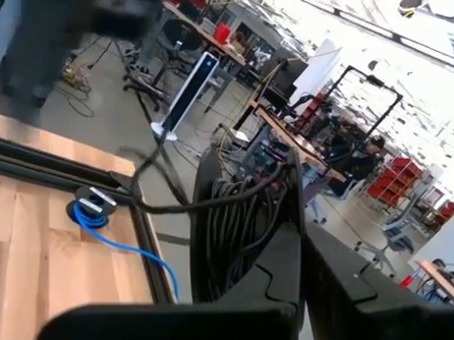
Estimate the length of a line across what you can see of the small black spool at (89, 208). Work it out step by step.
Real span ≈ 6.4 cm
Edges: (75, 199), (108, 220)
Apparent span = √((108 - 75)² + (220 - 199)²) = 39 px
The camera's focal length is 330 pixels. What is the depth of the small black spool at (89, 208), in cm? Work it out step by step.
Depth = focal length · real span / apparent span = 330 · 6.4 / 39 = 54.2 cm
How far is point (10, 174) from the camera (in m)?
0.503
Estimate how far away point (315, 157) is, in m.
3.323
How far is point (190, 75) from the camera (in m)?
3.248
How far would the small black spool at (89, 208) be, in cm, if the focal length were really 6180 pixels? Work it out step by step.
Depth = focal length · real span / apparent span = 6180 · 6.4 / 39 = 1014.2 cm
